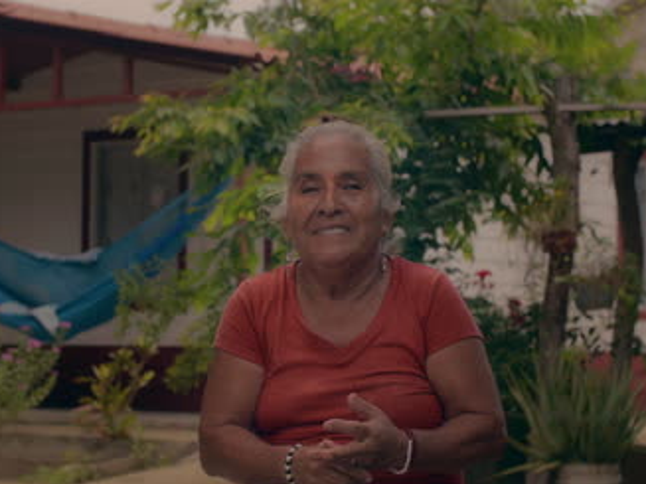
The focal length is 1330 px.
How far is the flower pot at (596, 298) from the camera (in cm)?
641.0
